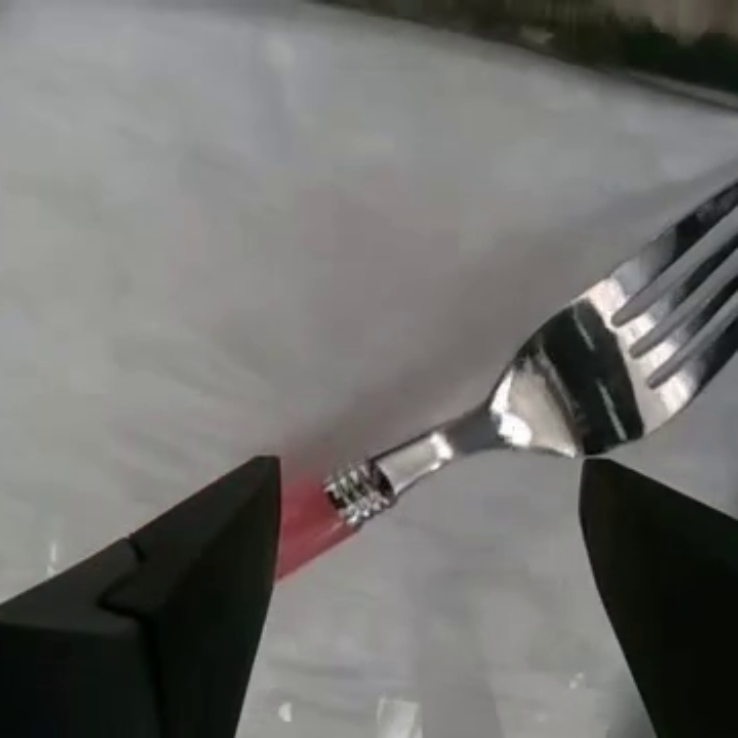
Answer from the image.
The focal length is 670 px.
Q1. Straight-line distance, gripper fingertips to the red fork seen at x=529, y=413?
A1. It measures 2.2 cm.

